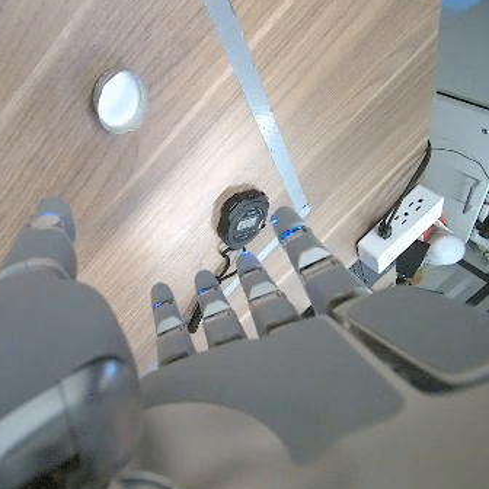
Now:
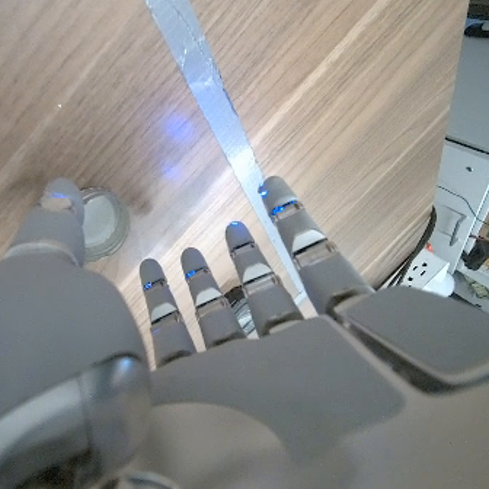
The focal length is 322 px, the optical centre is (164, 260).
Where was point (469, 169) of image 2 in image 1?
[484, 131]
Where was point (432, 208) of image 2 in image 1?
[428, 146]
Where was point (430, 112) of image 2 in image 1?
[417, 34]
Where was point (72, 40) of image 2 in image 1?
out of view
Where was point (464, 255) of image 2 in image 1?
[478, 223]
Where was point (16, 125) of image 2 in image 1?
[65, 4]
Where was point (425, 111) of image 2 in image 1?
[413, 32]
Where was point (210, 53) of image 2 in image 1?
out of view
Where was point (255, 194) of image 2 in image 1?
[253, 97]
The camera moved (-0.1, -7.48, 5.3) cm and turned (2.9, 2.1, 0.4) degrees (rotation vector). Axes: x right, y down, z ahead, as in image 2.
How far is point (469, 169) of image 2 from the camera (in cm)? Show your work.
In image 1: (484, 131)
Lens distortion: small, but non-square pixels can throw off triangulation
Depth by eye ≈ 125.6 cm
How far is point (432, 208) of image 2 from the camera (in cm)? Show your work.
In image 1: (428, 146)
Lens distortion: small, but non-square pixels can throw off triangulation
Depth by eye ≈ 47.3 cm
